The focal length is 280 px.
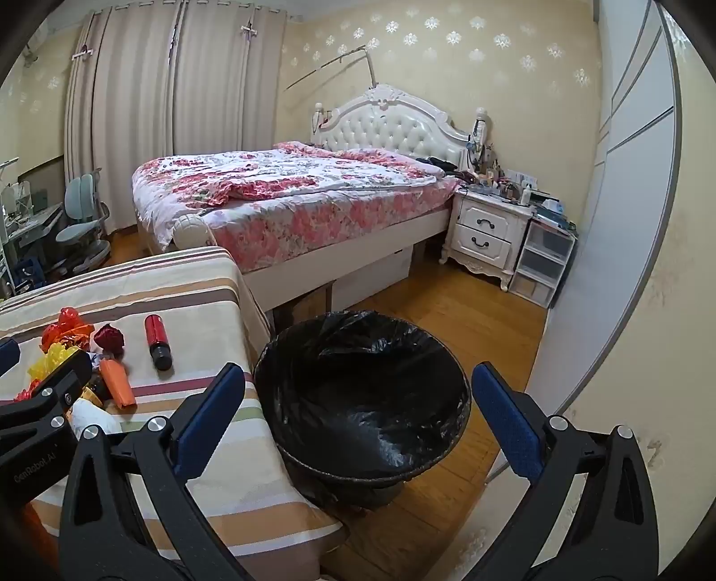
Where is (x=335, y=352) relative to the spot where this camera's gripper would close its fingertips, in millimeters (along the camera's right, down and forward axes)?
(-36, 59, 270)

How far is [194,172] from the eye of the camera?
1.191 meters

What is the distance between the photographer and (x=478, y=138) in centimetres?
169.4

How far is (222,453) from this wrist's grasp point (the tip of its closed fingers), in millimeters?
136

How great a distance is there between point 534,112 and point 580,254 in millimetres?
1182

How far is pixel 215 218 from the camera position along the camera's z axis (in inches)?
25.90

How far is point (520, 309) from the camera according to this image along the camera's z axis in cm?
150.0

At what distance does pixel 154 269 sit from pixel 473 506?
966 millimetres

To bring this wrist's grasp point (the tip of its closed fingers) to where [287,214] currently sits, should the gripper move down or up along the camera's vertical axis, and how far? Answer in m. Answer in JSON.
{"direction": "up", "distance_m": 0.266}

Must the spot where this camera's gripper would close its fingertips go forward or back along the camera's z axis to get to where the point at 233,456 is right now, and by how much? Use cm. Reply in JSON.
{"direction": "forward", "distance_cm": 3.0}

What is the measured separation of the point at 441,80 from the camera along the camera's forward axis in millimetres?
1736

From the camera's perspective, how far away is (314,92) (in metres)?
2.583

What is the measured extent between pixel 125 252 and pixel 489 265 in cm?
288.8

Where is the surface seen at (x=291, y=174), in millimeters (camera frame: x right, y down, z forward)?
(-288, -485, 1080)

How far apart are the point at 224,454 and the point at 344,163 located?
5.682 feet

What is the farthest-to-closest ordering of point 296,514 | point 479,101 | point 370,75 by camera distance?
1. point 370,75
2. point 479,101
3. point 296,514

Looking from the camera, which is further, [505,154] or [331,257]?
[505,154]

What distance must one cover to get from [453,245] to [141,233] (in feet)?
8.085

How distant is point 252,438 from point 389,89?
2.629 metres

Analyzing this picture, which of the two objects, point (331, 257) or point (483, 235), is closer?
point (331, 257)

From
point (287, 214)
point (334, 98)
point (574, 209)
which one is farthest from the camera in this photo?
point (334, 98)

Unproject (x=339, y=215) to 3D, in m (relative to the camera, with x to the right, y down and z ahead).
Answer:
(-0.073, -0.270, 0.994)

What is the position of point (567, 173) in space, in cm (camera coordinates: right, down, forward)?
(149.0, -82.3, 143.0)

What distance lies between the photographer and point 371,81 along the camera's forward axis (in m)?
2.121

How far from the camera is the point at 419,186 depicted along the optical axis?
53.60 inches

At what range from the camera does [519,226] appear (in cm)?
146.0

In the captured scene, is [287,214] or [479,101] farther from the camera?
[479,101]
